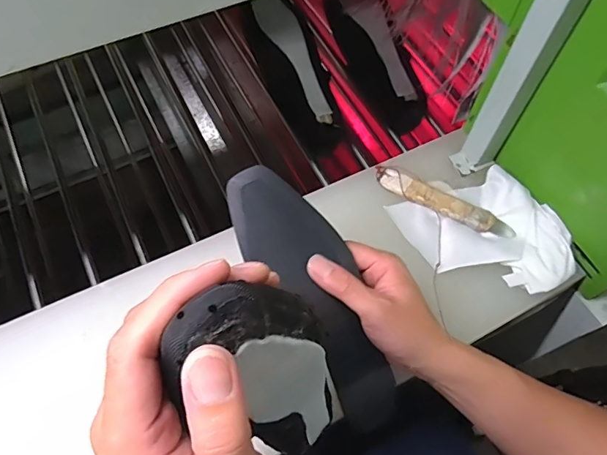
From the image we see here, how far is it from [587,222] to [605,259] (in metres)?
0.04

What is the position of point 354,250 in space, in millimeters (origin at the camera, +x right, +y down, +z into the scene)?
(45, 21, 402)

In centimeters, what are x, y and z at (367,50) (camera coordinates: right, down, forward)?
(9.4, -26.1, 67.9)

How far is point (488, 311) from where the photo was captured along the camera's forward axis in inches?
18.79

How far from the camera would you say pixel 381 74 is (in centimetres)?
67.1

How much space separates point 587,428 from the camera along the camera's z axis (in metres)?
0.36

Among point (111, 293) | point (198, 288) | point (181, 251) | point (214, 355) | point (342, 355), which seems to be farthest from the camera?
point (181, 251)

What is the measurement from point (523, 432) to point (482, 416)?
3.4cm

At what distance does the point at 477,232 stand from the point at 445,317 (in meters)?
0.11

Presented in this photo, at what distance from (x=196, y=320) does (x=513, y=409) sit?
320mm

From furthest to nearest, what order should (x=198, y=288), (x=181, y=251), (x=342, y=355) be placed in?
(x=181, y=251) → (x=342, y=355) → (x=198, y=288)

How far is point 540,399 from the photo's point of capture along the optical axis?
1.225ft

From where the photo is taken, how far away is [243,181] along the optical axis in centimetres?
38.0

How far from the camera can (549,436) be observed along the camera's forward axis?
370mm

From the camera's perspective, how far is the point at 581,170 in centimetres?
46.7

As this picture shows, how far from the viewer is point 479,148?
0.55 meters

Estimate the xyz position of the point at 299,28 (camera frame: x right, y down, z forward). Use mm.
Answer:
(-5, -282, 659)

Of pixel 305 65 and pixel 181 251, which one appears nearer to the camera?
pixel 181 251

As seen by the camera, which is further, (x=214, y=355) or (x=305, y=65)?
(x=305, y=65)

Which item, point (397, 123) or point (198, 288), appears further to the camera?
point (397, 123)

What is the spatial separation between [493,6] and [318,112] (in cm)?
24.9

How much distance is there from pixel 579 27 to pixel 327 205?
30.3 cm

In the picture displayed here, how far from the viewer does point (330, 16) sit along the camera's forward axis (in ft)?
2.27
